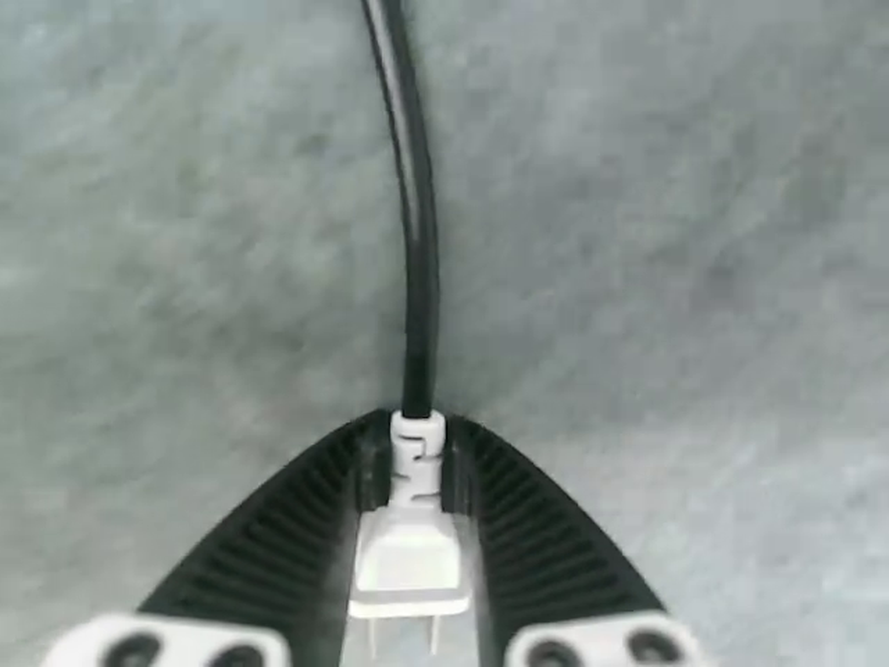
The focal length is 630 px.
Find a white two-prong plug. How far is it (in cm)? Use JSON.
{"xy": [411, 573], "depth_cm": 12.3}
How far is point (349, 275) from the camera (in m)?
0.113
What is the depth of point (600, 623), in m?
0.077
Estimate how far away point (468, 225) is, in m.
0.110
